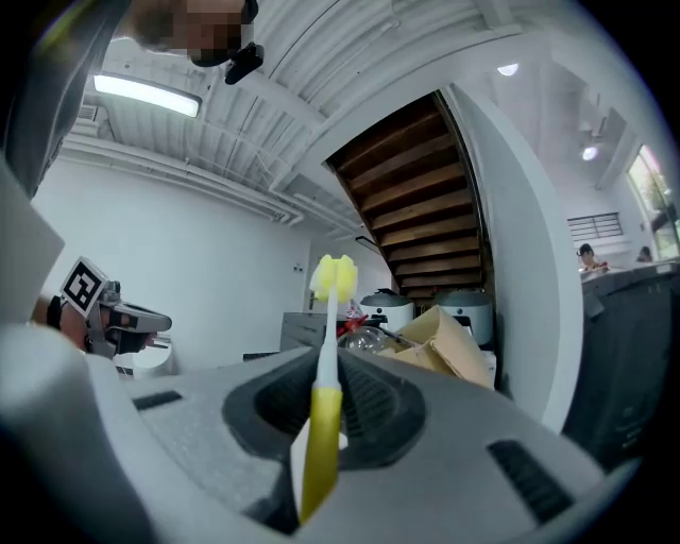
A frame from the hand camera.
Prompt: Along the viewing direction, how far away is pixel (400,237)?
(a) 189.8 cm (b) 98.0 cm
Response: a

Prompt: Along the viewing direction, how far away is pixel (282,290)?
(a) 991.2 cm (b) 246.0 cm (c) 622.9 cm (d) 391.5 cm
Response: b

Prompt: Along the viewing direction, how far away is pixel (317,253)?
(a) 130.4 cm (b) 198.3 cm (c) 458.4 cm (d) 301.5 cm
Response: d

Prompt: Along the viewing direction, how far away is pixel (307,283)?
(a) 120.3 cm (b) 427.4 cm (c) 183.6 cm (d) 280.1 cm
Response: d

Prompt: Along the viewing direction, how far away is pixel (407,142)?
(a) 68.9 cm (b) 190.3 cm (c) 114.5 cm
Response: c

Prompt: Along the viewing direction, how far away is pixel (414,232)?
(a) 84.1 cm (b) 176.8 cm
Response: b

